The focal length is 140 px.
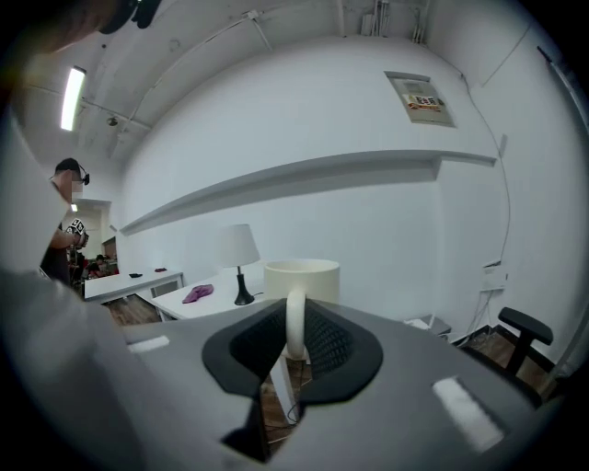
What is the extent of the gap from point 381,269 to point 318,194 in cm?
61.7

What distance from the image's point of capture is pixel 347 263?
2.695ft

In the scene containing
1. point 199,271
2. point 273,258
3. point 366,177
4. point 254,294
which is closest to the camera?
point 254,294

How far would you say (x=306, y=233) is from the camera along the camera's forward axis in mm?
870

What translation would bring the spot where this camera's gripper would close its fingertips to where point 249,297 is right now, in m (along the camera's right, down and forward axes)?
(-0.214, 0.254, 0.482)

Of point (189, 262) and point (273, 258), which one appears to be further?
point (189, 262)

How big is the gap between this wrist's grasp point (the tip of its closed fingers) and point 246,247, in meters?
0.486

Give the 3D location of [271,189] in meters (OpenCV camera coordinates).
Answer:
(-0.181, -0.286, 0.920)

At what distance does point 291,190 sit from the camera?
34.80 inches

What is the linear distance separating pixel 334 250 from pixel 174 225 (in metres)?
1.639

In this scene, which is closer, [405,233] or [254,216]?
[405,233]

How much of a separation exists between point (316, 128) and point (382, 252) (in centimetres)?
85.8

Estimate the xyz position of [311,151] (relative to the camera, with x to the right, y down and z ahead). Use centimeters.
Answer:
(8.1, -46.0, 72.7)

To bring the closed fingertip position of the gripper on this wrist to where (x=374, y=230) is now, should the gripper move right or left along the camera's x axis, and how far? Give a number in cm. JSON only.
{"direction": "right", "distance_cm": 47.1}

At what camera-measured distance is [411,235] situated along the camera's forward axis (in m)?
0.724

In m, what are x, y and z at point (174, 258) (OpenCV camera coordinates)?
(-1.378, 0.297, 1.238)

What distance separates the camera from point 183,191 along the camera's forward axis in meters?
0.995

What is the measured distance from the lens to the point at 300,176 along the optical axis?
864mm

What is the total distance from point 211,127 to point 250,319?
149.4 centimetres

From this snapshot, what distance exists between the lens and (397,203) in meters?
0.738

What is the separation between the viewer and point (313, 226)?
2.819 ft

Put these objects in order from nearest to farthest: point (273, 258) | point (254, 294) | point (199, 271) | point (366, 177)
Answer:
point (254, 294) → point (366, 177) → point (273, 258) → point (199, 271)

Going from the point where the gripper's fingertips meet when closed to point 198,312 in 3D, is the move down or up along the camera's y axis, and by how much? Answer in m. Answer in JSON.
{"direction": "down", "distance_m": 0.300}

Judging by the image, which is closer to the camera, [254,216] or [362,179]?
[362,179]

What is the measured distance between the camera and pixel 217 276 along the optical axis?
1.017 metres

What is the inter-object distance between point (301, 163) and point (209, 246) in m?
1.004

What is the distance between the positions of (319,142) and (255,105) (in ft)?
2.155
